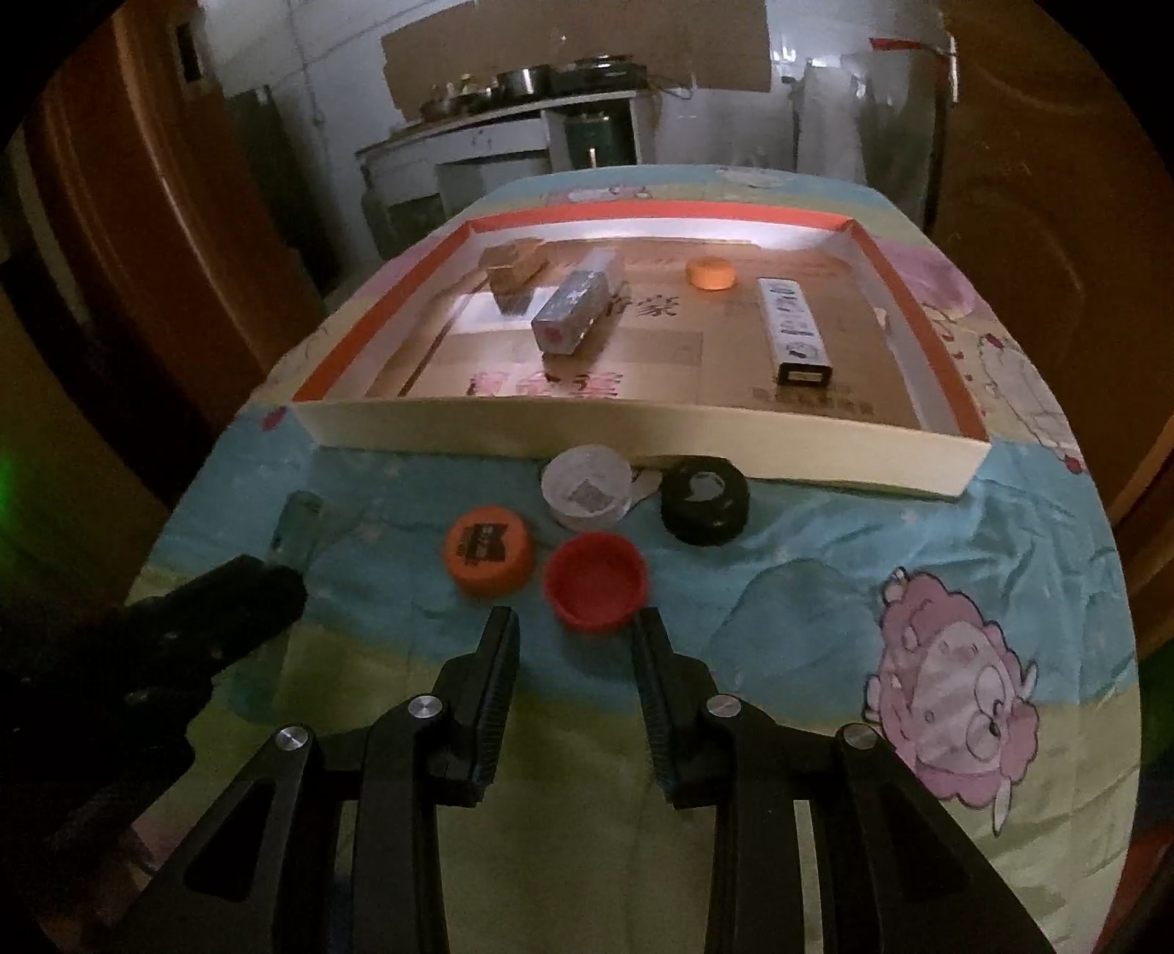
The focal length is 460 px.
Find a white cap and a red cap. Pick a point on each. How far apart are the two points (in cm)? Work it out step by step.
White cap: pixel (587, 486), depth ≈ 15.2 cm
Red cap: pixel (596, 579), depth ≈ 13.9 cm
Difference in the image plane ≈ 2.9 cm
Depth difference = 15.2 - 13.9 = 1.3 cm
Straight-line distance = √(difference in the image plane² + depth difference²) = √(2.9² + 1.3²) = 3.2 cm
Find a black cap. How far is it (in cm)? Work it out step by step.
Position in the image: (706, 500)
Edges: (660, 501), (750, 501)
Size in the image = 750 - 660 = 90 px
Actual size ≈ 2.9 cm
Distance from the camera = focal length · actual size / size in the image = 460 · 2.9 / 90 = 14.8 cm
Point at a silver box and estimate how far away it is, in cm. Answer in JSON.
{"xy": [577, 304], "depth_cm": 20.6}
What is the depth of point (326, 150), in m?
1.71
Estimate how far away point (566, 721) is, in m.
0.12
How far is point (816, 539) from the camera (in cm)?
13.6
